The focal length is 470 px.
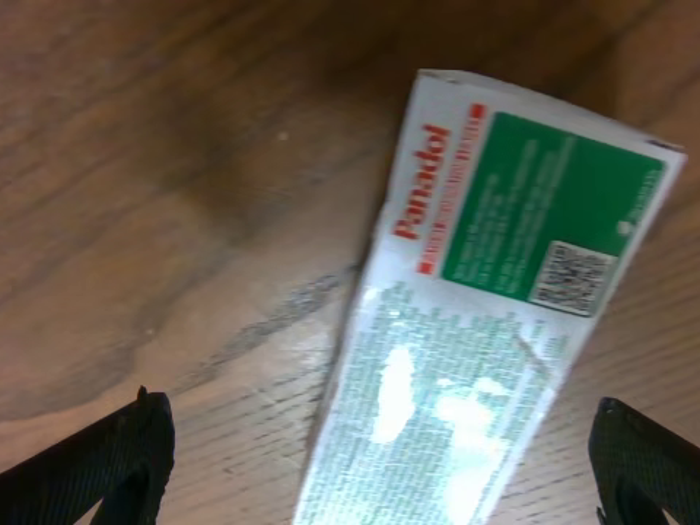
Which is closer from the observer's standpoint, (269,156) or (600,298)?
(600,298)

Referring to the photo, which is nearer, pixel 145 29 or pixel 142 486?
pixel 142 486

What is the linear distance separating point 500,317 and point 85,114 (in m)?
0.111

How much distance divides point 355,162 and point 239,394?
0.263 feet

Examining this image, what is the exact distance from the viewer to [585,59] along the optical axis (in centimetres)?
10.4

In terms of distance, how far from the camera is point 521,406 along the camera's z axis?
106 millimetres

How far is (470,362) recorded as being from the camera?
102 mm

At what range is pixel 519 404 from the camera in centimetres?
10.6

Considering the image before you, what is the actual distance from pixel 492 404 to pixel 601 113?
73mm

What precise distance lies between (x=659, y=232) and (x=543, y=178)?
5.5 cm

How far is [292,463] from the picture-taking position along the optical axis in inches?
6.18

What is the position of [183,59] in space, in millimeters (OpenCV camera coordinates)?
(-39, -48, 114)

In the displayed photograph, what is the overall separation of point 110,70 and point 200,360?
0.268ft

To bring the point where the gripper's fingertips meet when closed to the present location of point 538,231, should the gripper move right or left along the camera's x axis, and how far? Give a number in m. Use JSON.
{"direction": "right", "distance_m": 0.031}

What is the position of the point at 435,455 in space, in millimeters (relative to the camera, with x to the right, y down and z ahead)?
(21, 48, 117)

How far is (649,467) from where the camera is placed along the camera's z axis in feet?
0.237

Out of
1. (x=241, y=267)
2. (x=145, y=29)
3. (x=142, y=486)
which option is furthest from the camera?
(x=241, y=267)

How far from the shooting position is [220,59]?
0.113 m

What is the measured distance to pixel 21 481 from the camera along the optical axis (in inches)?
2.49

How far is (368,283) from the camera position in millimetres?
98

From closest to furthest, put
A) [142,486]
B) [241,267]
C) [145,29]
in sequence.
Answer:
1. [142,486]
2. [145,29]
3. [241,267]

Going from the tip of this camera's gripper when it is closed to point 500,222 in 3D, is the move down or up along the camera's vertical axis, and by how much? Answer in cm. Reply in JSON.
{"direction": "up", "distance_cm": 4.2}

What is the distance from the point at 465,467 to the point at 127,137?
119mm

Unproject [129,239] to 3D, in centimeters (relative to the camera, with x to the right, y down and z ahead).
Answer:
(-6.0, -0.6, 13.2)

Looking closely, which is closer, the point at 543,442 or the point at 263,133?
the point at 263,133

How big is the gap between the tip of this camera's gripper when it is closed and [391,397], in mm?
16

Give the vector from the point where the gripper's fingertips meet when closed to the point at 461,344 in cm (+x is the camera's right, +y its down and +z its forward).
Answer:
(1.8, -1.7, 0.6)
